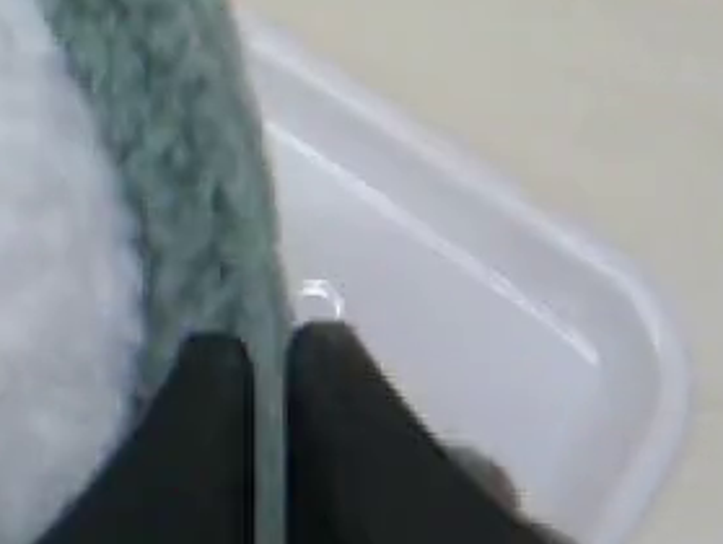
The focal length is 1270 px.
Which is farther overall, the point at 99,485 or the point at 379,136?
the point at 379,136

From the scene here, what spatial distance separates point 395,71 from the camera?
32.8 centimetres

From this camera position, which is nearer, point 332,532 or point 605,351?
point 332,532

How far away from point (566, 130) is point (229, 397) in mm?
238

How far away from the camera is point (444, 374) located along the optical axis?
0.306 meters

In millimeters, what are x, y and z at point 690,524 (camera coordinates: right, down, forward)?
(72, 55, 302)

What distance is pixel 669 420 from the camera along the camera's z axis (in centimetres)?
30.6

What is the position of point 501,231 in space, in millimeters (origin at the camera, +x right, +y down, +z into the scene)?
(34, -10, 316)

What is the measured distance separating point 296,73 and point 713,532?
0.143 meters

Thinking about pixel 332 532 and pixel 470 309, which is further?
pixel 470 309

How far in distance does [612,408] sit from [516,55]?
3.59 inches

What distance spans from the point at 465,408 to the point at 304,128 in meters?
0.078

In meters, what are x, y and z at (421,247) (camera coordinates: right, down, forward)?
(0.014, -0.006, 0.313)

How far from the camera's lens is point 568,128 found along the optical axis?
0.327 metres

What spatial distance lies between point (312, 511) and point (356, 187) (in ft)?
0.733

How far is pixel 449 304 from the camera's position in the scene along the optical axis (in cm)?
31.0

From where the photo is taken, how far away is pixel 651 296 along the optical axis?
12.29 inches

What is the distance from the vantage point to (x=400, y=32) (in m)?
0.331

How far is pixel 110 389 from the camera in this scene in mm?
123

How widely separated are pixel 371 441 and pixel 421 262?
0.219 meters

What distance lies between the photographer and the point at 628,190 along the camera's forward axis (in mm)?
322
